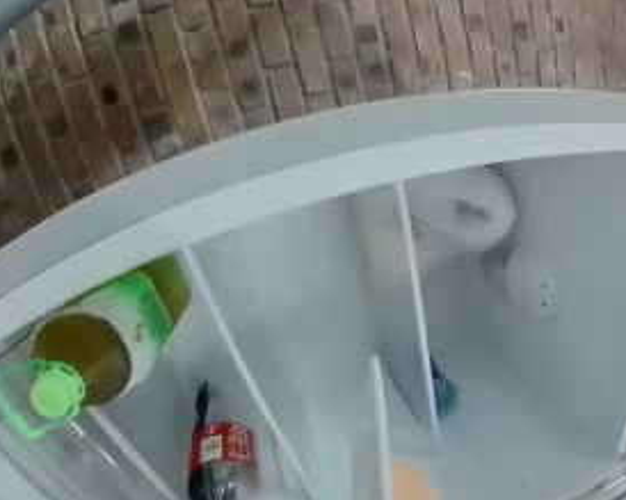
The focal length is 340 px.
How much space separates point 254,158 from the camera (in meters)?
0.18

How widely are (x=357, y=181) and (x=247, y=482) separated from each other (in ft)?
1.47

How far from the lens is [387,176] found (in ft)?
0.59

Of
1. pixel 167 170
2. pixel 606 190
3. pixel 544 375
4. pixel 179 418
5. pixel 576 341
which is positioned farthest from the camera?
pixel 179 418

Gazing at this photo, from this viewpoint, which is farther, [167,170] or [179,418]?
[179,418]

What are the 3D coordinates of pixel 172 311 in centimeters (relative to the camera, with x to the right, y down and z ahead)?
(-17.1, 6.7, 41.7)

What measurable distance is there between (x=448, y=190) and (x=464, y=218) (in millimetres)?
43

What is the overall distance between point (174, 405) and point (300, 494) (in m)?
0.29

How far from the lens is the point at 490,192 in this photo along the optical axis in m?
0.41

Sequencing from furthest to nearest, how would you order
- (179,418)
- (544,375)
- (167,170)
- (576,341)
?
(179,418) → (544,375) → (576,341) → (167,170)

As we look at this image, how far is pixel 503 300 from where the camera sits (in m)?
0.56

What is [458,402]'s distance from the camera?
50.7cm

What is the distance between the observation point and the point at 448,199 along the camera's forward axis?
1.481 ft

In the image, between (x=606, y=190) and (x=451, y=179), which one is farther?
(x=451, y=179)

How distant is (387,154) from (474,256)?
0.53 metres

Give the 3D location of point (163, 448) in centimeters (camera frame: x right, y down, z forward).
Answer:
(-26.6, 30.7, 50.2)

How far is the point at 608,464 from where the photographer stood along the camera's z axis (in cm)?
28.9

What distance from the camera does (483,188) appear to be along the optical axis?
418 mm

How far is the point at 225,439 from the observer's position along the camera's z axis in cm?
46.5

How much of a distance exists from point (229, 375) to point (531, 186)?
0.60m

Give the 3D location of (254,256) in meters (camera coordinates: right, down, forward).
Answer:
(-0.099, 0.010, 0.615)

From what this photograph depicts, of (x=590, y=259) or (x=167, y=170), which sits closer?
(x=167, y=170)

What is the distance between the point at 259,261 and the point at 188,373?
0.25m
